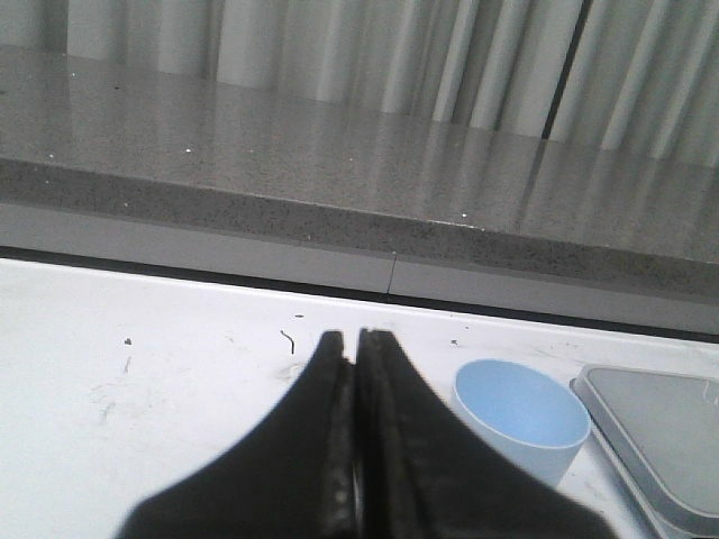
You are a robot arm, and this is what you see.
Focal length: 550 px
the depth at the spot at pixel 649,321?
~59.8 centimetres

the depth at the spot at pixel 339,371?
~10.4 centimetres

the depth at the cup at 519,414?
~35.2 centimetres

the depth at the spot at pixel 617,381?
~42.9 centimetres

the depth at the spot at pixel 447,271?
~55.7 centimetres

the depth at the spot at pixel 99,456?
~32.4 centimetres

